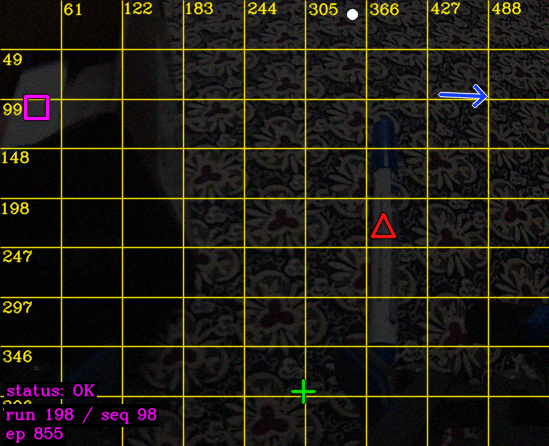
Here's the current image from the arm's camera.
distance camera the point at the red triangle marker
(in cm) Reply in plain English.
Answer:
21.2 cm or so.
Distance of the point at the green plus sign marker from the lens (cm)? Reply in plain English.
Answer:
The point at the green plus sign marker sits about 18.9 cm away.
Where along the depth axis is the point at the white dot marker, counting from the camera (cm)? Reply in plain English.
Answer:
That's 31.4 cm.
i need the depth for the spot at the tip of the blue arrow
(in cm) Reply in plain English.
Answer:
Around 27.1 cm.
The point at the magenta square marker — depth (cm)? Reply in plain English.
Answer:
It's about 25.8 cm away.
